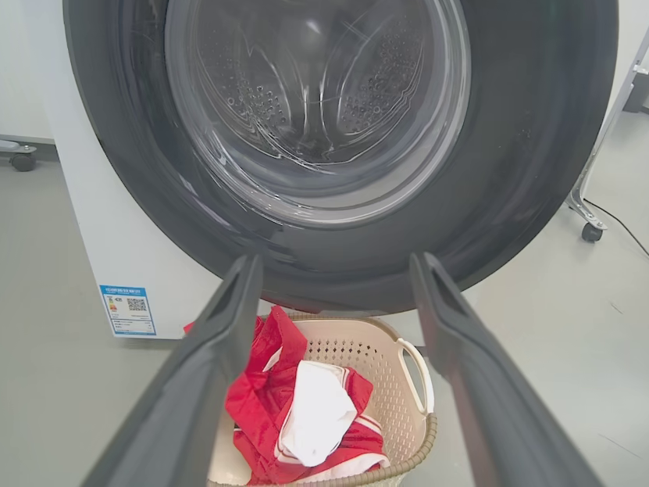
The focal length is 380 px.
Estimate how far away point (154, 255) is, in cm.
49.9
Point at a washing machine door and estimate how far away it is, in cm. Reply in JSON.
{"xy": [533, 120], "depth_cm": 29.5}
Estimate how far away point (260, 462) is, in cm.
43.7
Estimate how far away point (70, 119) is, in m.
0.395
